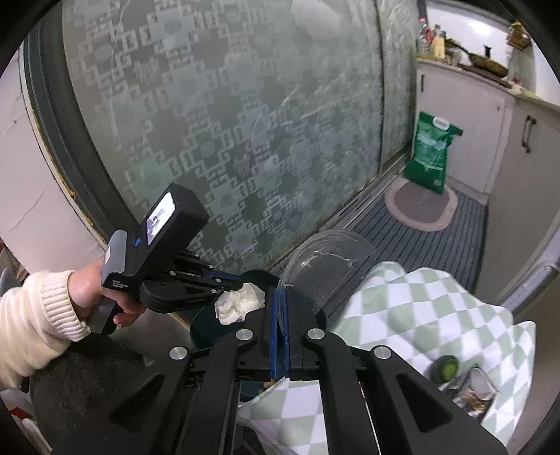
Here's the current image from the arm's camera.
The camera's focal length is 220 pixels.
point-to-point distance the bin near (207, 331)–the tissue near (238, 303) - 22 cm.
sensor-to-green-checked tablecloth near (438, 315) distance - 17 cm.
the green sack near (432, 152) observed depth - 88 cm.
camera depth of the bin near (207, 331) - 43 cm.
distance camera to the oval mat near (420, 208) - 90 cm.
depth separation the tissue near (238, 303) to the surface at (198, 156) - 6 cm.
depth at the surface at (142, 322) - 35 cm.
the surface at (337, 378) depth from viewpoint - 5 cm.
